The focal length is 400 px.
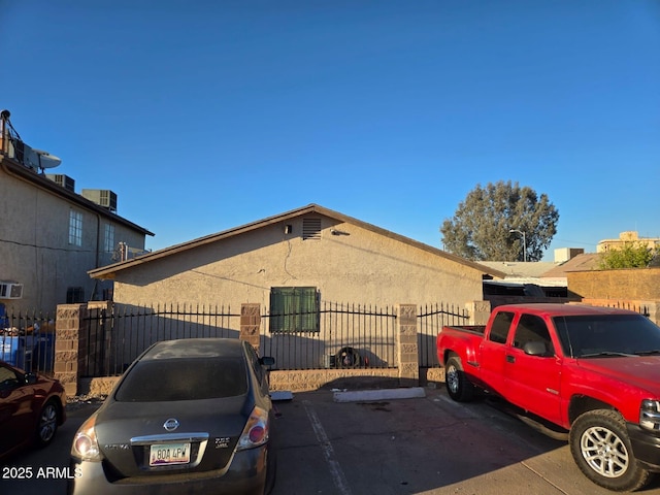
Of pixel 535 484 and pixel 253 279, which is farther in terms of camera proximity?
pixel 253 279

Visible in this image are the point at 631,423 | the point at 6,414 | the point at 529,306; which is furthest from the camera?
the point at 529,306

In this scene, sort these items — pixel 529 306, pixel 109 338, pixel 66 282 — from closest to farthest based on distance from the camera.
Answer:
pixel 529 306 → pixel 109 338 → pixel 66 282

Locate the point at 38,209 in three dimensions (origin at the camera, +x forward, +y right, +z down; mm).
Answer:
(12438, -8994, -1162)

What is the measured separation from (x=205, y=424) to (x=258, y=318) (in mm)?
5309

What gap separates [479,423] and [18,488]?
594 centimetres

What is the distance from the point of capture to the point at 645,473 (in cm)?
378

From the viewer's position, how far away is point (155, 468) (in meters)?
3.07

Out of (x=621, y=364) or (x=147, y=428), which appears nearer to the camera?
(x=147, y=428)

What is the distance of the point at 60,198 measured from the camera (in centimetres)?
1368

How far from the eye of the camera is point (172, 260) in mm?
11211

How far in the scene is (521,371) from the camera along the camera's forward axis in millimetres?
5426

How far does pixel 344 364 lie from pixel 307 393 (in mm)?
2950

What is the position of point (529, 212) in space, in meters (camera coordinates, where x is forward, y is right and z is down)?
(44.69, 22.13, -3.83)

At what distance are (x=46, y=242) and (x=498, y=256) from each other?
4156 cm

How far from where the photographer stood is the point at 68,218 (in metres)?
14.3

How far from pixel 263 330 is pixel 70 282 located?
8.01 metres

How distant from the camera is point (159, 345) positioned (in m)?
4.79

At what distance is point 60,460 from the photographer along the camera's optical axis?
4895mm

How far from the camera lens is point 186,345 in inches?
186

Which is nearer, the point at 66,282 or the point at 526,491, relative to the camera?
the point at 526,491

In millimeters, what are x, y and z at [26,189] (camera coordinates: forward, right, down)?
(11836, -8922, -1712)

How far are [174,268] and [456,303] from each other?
8203mm
